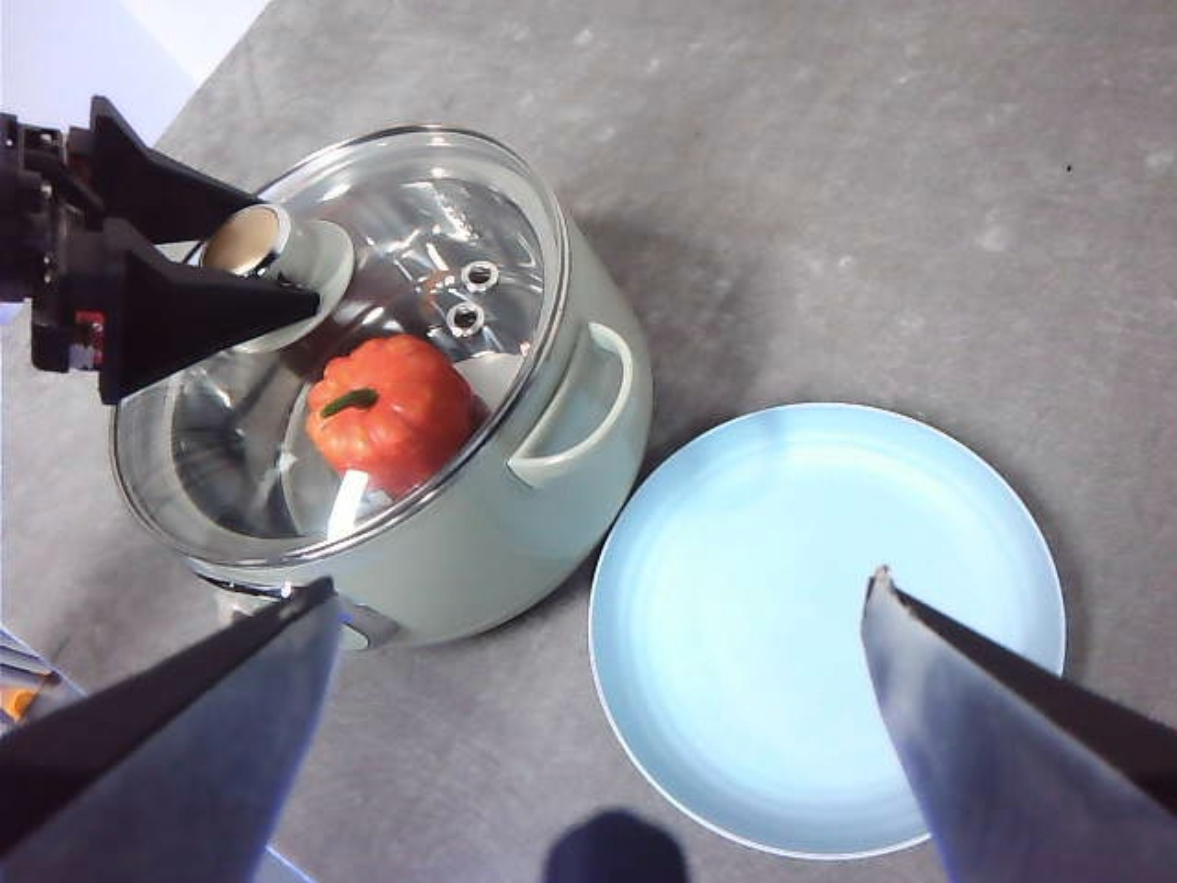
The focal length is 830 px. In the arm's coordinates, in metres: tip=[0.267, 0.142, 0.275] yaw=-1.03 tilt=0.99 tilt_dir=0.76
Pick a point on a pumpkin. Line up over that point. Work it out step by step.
Pumpkin: at (388, 409)
Going straight down, the gripper lands at: (790, 835)
Offset right in the image ≈ -0.157 m
Offset up in the image ≈ 0.177 m
Image right, in the arm's axes = (cos(yaw), sin(yaw)) = (cos(-1.03), sin(-1.03)) = (0.515, -0.857)
Image up, in the arm's axes = (-sin(yaw), cos(yaw)) = (0.857, 0.515)
Move = offset right × image right + offset up × image up = -0.157 × (0.515, -0.857) + 0.177 × (0.857, 0.515) = (0.071, 0.226) m
Goal = tip + move = (0.267, 0.142) + (0.071, 0.226) = (0.338, 0.368) m
Length of the move = √(0.071² + 0.226²) = 0.237 m
Lined up before moving (within 0.02 m)? 0.237 ≥ 0.02, so no
